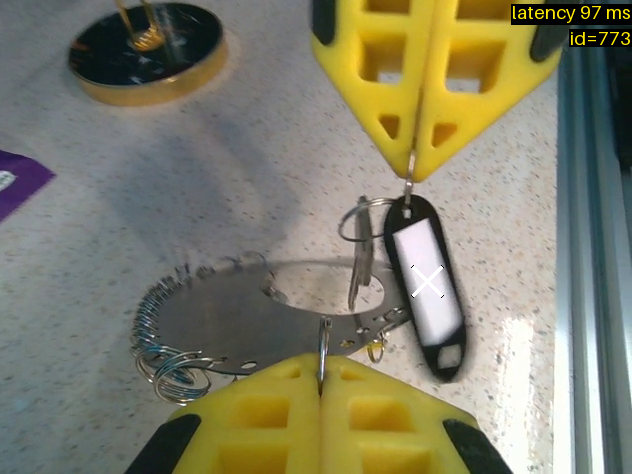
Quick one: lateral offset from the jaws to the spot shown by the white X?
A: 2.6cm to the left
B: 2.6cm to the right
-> B
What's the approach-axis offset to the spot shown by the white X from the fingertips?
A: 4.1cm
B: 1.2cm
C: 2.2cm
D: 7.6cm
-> B
